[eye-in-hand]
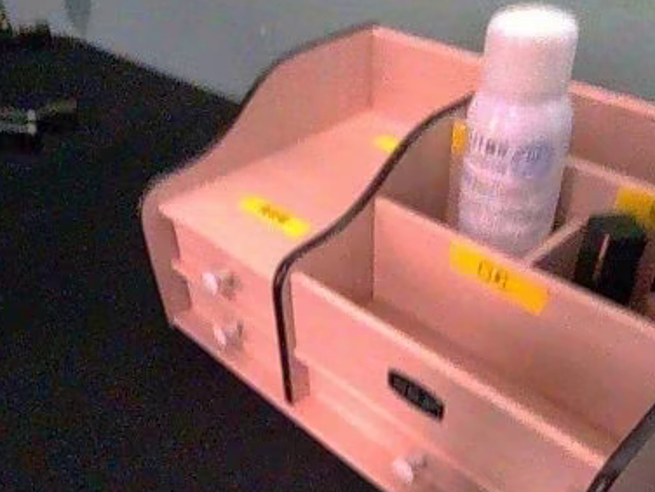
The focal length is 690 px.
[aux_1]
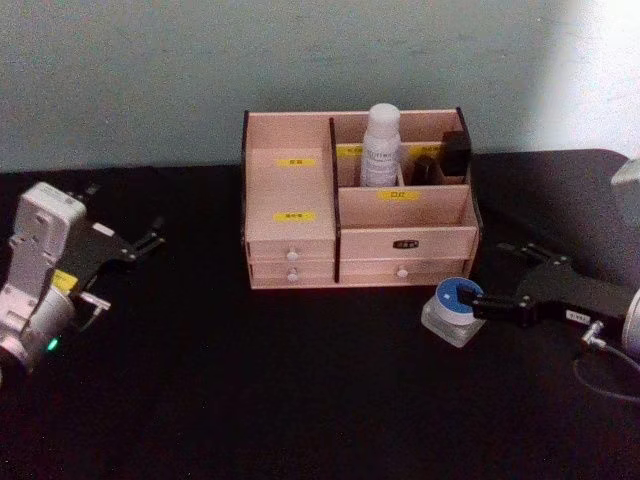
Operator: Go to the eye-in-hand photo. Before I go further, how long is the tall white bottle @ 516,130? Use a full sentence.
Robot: Judging from the image, the tall white bottle @ 516,130 is about 0.100 meters long.
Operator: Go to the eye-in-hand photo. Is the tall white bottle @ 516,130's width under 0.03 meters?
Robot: no
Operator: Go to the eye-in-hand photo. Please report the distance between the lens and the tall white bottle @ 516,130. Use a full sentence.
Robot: Measured from the camera, the tall white bottle @ 516,130 is 0.275 meters away.
